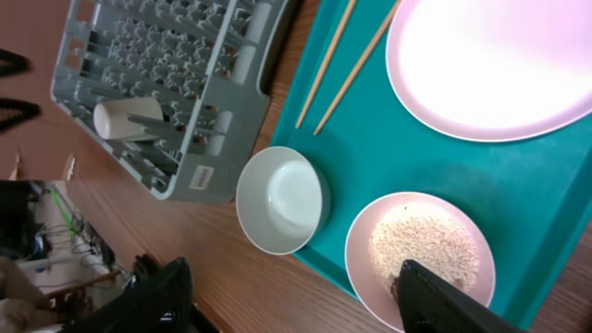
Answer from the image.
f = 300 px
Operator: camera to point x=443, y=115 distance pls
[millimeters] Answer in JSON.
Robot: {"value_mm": 282}
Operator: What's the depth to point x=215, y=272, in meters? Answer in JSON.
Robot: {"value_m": 0.453}
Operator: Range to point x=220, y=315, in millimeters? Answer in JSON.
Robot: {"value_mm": 440}
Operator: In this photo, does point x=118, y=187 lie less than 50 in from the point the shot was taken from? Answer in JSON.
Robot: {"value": true}
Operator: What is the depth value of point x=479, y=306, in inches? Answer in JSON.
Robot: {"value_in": 2.5}
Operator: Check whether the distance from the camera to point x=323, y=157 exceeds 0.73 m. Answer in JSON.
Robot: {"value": false}
